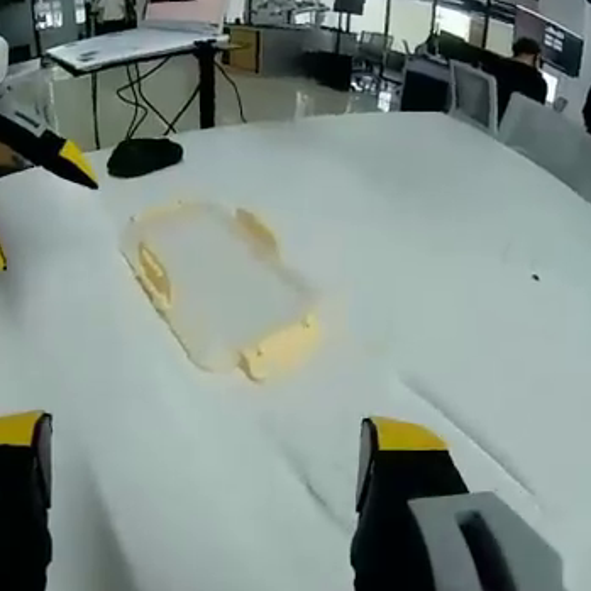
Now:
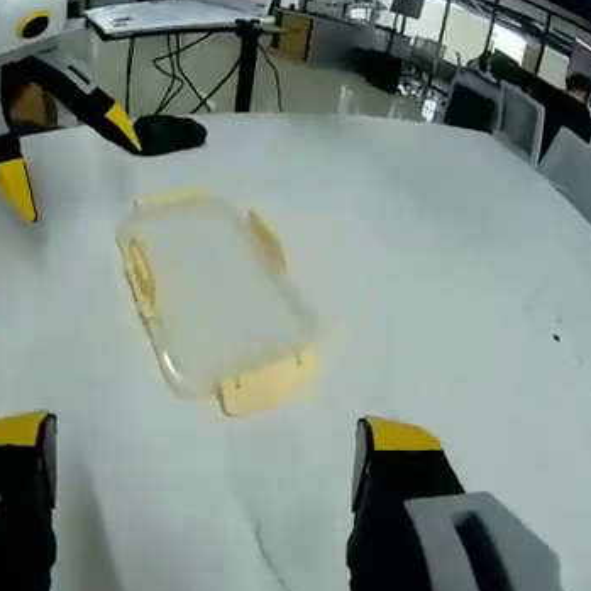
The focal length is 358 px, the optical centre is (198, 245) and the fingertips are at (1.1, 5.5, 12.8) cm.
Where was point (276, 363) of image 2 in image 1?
[287, 330]
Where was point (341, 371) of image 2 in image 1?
[346, 330]
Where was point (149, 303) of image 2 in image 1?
[166, 298]
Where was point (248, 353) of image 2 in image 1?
[260, 327]
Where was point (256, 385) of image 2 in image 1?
[274, 350]
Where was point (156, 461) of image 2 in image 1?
[197, 432]
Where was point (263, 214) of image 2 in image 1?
[252, 210]
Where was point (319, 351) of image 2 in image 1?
[322, 314]
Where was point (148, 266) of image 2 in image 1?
[161, 265]
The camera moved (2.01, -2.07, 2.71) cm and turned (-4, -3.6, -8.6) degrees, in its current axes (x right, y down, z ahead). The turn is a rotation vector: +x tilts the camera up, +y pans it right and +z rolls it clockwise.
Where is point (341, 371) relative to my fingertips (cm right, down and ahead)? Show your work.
Match in image 1: (346, 330)
Lens distortion: too large to triangulate
Depth ≈ 21.0 cm
Right of the camera ≈ 9.3 cm
Down from the camera ≈ 8.2 cm
Offset = (right, down, depth) − fingertips = (9.3, 8.2, 21.0) − (1.1, 5.5, 12.8) = (8.2, 2.7, 8.2) cm
Is that point where the fingertips would close? no
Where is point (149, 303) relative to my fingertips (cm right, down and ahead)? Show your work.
Match in image 1: (166, 298)
Lens distortion: small
Without the rotation = (166, 298) rotated by (4, 3.6, 8.6) degrees = (183, 269)
Shift in x = 183 − 149 = 34 px
Pixels from centre = 183 − 198 = -15 px
Depth = (focal length × move right − pixels from centre × move ahead) ÷ shift = (358 × 2.01 − (-15) × 2.71) ÷ 34 = (719.58 − (-40.65)) ÷ 34 = 760.23 ÷ 34 = 22.4 cm
Right of the camera = (x − centre x) × depth ÷ focal length = (149 − 198) × 22.4 ÷ 358 = -3.1 cm
Down from the camera = (y − centre y) × depth ÷ focal length = (303 − 245) × 22.4 ÷ 358 = 3.6 cm
Offset = (right, down, depth) − fingertips = (-3.1, 3.6, 22.4) − (1.1, 5.5, 12.8) = (-4.2, -1.9, 9.6) cm
Is that point where the fingertips would close? no
